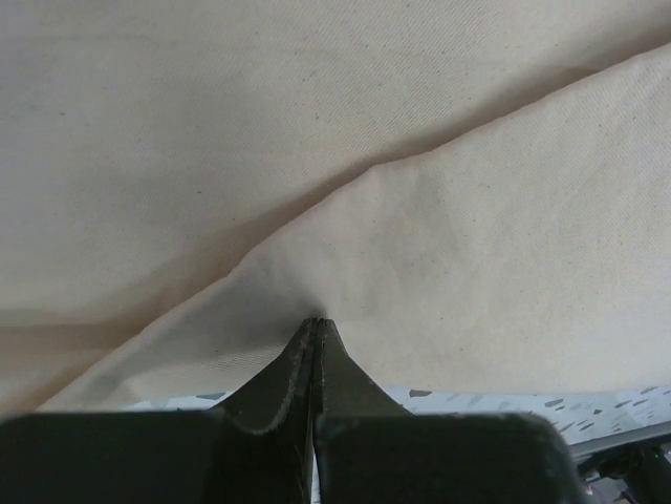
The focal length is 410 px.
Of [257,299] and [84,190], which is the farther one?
[257,299]

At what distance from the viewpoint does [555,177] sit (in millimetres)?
127

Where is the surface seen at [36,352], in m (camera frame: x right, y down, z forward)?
(-0.100, 0.032, 0.132)

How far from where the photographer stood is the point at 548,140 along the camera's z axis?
0.392 ft

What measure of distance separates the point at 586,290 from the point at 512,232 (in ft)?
0.163

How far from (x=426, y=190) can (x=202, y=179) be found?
6.4 centimetres

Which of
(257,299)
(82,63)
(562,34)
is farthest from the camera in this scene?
(257,299)

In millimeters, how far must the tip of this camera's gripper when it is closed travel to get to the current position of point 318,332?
20

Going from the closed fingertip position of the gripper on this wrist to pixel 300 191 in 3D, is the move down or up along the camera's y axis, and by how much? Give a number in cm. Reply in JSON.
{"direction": "up", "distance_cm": 4.3}

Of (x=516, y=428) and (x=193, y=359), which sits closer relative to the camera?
(x=516, y=428)

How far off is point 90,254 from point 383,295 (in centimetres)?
9.3

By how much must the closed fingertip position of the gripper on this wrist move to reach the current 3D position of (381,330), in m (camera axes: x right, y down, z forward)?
(0.023, 0.005, 0.011)

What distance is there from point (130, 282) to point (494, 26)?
0.125m

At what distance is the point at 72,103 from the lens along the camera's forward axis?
0.087 metres

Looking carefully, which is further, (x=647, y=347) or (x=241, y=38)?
(x=647, y=347)

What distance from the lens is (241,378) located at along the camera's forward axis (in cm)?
16.0

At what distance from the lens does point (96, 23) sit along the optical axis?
7.9 centimetres

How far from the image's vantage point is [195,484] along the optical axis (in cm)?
3.0

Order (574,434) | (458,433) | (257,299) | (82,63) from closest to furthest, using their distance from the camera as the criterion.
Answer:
(458,433), (82,63), (257,299), (574,434)

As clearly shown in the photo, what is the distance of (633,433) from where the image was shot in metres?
0.492

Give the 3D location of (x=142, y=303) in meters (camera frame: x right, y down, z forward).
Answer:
(-0.065, 0.016, 0.131)

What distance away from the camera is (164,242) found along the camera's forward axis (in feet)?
0.387

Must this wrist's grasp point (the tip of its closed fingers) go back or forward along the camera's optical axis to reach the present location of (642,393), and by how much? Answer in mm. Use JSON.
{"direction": "forward", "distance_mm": 235}

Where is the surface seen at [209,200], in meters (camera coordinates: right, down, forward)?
(-0.037, -0.015, 0.113)

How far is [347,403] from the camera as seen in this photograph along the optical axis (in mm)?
76

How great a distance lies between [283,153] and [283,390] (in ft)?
0.200
